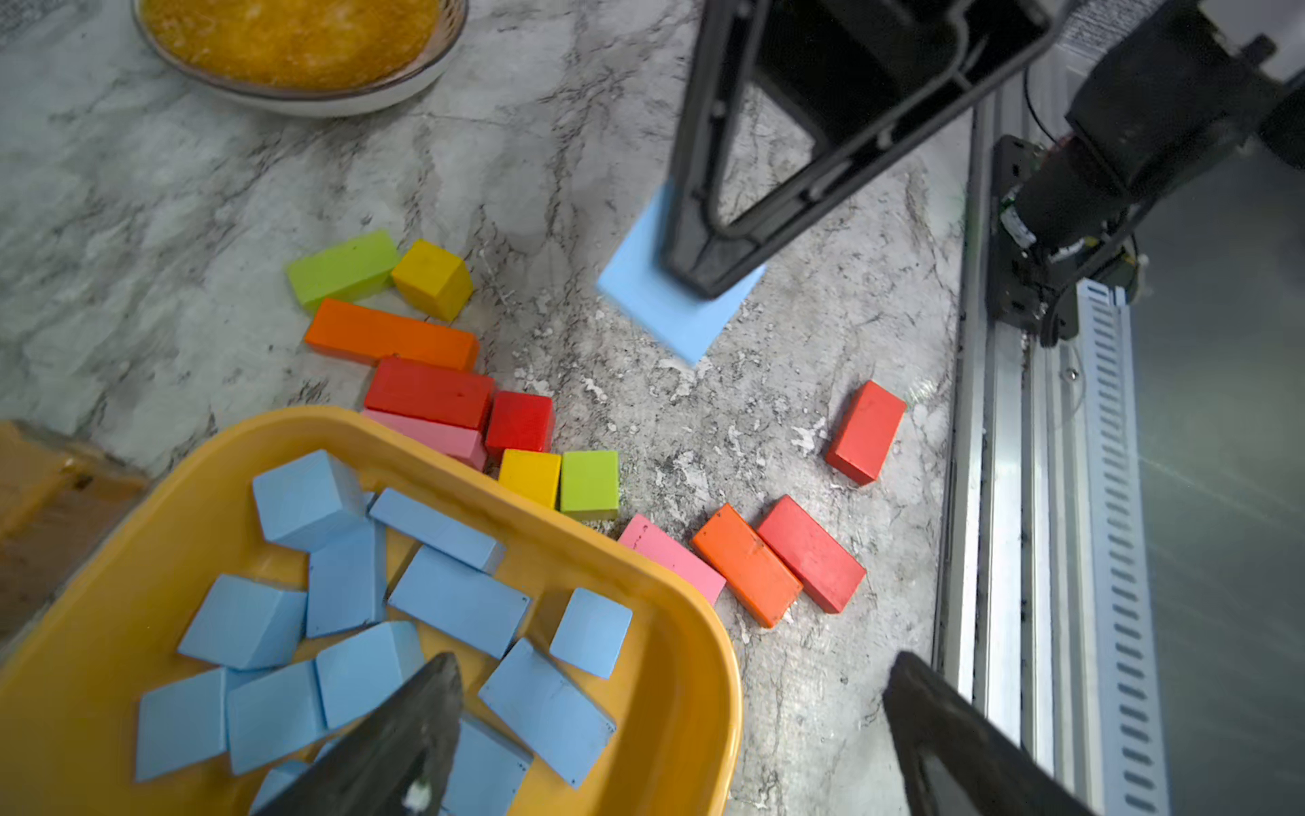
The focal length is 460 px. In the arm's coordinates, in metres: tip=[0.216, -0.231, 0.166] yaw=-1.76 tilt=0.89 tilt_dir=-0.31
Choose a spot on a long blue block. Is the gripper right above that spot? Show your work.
Long blue block: pixel (247, 627)
Going straight down, the gripper lands at: (624, 646)
Offset right in the picture ≈ -0.157 m
Offset up in the picture ≈ 0.008 m
Picture right, in the arm's axes = (cos(yaw), sin(yaw)) = (cos(-1.76), sin(-1.76)) = (-0.188, -0.982)
Picture up, in the arm's axes = (-sin(yaw), cos(yaw)) = (0.982, -0.188)
Move = offset right × picture right + offset up × picture up = -0.157 × (-0.188, -0.982) + 0.008 × (0.982, -0.188) = (0.037, 0.153) m
Target = tip + move = (0.216, -0.231) + (0.037, 0.153) = (0.253, -0.078) m
Distance to move = √(0.037² + 0.153²) = 0.157 m
Lined up (within 0.02 m)? 0.157 ≥ 0.02, so no
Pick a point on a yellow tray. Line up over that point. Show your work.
Yellow tray: pixel (201, 528)
Going straight down, the gripper lands at: (624, 646)
Offset right in the picture ≈ -0.177 m
Offset up in the picture ≈ 0.042 m
Picture right, in the arm's axes = (cos(yaw), sin(yaw)) = (cos(-1.76), sin(-1.76)) = (-0.188, -0.982)
Picture up, in the arm's axes = (-sin(yaw), cos(yaw)) = (0.982, -0.188)
Move = offset right × picture right + offset up × picture up = -0.177 × (-0.188, -0.982) + 0.042 × (0.982, -0.188) = (0.075, 0.166) m
Target = tip + move = (0.216, -0.231) + (0.075, 0.166) = (0.291, -0.065) m
Distance to move = √(0.075² + 0.166²) = 0.182 m
Lined up already (within 0.02 m)? 0.182 ≥ 0.02, so no
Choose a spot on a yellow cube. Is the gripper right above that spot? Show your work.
Yellow cube: pixel (432, 279)
Going straight down, the gripper lands at: (624, 646)
Offset right in the picture ≈ -0.117 m
Offset up in the picture ≈ 0.178 m
Picture right, in the arm's axes = (cos(yaw), sin(yaw)) = (cos(-1.76), sin(-1.76)) = (-0.188, -0.982)
Picture up, in the arm's axes = (-sin(yaw), cos(yaw)) = (0.982, -0.188)
Move = offset right × picture right + offset up × picture up = -0.117 × (-0.188, -0.982) + 0.178 × (0.982, -0.188) = (0.197, 0.081) m
Target = tip + move = (0.216, -0.231) + (0.197, 0.081) = (0.413, -0.150) m
Distance to move = √(0.197² + 0.081²) = 0.213 m
Lined up (within 0.02 m)? 0.213 ≥ 0.02, so no
